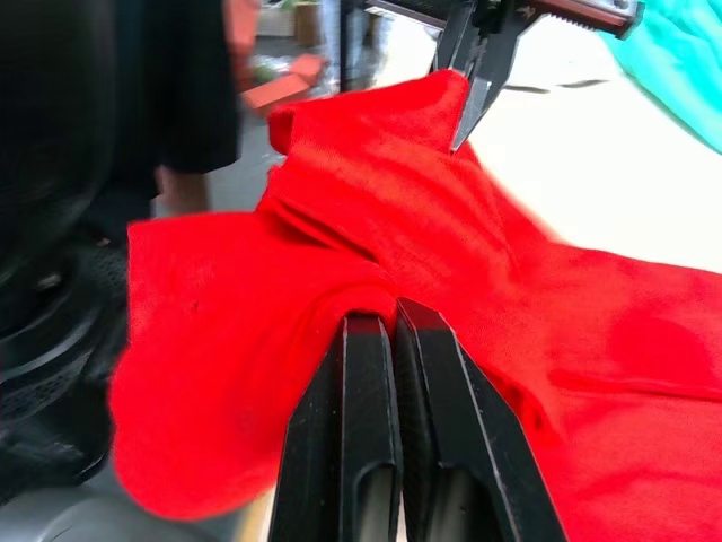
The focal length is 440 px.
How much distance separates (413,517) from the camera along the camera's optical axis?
0.065 m

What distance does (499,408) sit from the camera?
6.5cm

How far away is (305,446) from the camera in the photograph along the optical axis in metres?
0.061

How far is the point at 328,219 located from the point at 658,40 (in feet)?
1.450

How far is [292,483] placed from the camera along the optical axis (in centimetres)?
5.8

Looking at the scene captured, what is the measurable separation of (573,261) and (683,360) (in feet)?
0.224

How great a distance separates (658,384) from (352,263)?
0.529ft

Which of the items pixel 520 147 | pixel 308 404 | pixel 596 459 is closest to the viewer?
pixel 308 404

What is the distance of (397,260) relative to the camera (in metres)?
0.112

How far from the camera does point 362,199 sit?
115mm

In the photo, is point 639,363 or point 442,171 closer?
point 442,171

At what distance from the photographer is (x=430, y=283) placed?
118 millimetres

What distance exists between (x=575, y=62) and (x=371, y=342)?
1.460 ft

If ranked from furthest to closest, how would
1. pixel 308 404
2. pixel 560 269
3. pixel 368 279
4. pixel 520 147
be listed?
pixel 520 147, pixel 560 269, pixel 368 279, pixel 308 404

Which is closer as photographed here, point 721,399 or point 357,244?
point 357,244

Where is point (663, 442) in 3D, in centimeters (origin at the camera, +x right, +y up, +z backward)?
(11.9, -6.8, -17.1)

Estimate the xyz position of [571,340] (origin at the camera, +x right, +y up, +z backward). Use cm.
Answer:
(9.3, -3.1, -19.3)

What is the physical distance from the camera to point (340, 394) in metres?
0.066

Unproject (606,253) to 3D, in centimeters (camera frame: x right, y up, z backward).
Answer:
(13.8, 0.9, -24.7)

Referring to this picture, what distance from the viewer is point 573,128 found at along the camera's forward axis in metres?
0.350

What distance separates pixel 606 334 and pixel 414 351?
0.166 m

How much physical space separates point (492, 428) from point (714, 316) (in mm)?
221

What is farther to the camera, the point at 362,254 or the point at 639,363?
the point at 639,363
